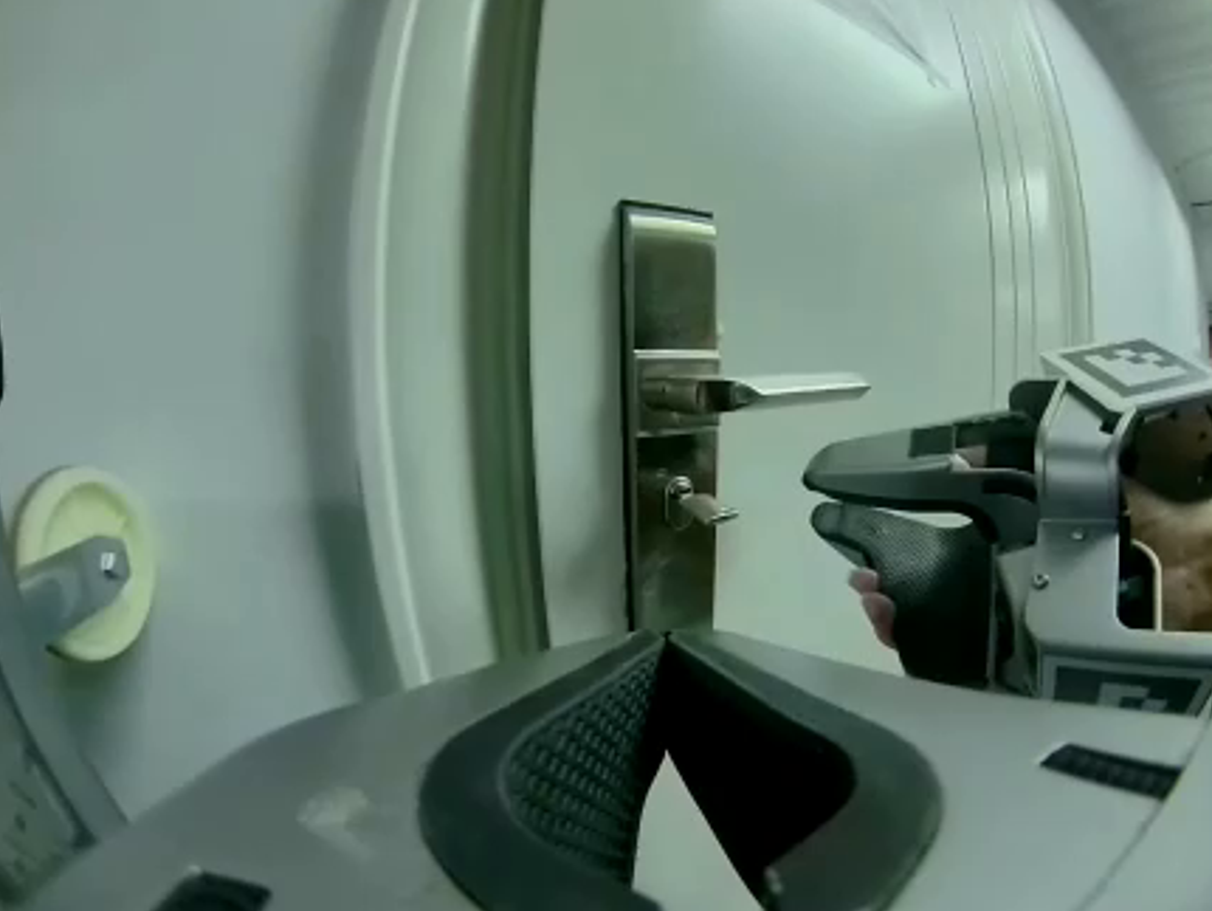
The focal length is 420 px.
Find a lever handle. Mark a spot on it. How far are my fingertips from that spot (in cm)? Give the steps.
Where the fingertips would meet: at (686, 618), depth ≈ 11.0 cm
Lever handle: at (666, 393), depth ≈ 27.5 cm
Ahead = object depth - fingertip depth = 27.5 - 11.0 = 16.5 cm
Right of the fingertips ≈ -0.2 cm
Down from the fingertips ≈ -7.2 cm
Total distance = √(ahead² + right² + down²) = √(16.5² + (-0.2)² + (-7.2)²) = 18.0 cm
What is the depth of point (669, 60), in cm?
26.1
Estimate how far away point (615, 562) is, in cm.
28.1
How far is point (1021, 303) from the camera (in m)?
0.499
